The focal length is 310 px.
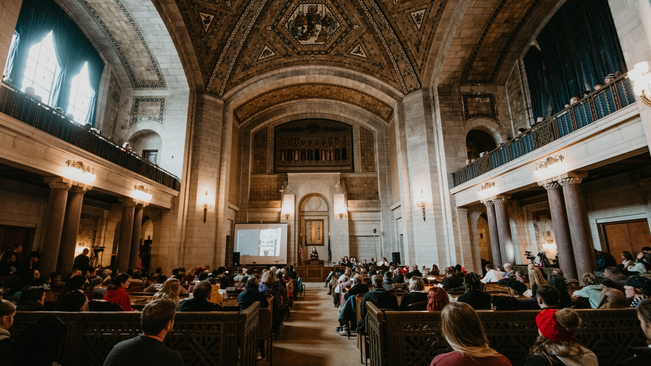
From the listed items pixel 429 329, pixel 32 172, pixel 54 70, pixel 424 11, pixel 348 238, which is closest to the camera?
pixel 429 329

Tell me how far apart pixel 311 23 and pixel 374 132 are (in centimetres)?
716

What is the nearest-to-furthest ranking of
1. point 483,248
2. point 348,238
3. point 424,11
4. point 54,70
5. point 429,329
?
point 429,329, point 54,70, point 424,11, point 483,248, point 348,238

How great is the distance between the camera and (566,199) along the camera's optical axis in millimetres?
6953

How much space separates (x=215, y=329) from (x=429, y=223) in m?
10.6

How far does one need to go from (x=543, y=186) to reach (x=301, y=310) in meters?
6.60

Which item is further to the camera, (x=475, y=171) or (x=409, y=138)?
(x=409, y=138)

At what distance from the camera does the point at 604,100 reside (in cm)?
593

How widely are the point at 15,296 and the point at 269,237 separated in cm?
1120

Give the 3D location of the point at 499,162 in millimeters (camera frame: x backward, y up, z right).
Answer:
(-9147, 605, 5011)

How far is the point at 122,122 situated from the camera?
1231cm

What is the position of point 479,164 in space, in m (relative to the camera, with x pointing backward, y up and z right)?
(-10.15, 0.60, 4.92)

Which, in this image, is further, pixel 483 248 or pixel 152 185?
pixel 483 248

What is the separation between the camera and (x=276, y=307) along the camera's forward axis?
5.27 metres

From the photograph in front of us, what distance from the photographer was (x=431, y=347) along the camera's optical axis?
2652 millimetres

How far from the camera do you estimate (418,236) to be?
12323 millimetres

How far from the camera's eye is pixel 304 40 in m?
13.6

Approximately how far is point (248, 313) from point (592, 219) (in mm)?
10644

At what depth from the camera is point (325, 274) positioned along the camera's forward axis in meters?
14.6

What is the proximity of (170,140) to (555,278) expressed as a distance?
12278 mm

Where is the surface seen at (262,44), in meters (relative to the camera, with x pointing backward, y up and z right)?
(-13.32, 5.90, -2.67)

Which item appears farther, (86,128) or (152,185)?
(152,185)

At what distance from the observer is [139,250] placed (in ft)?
41.5
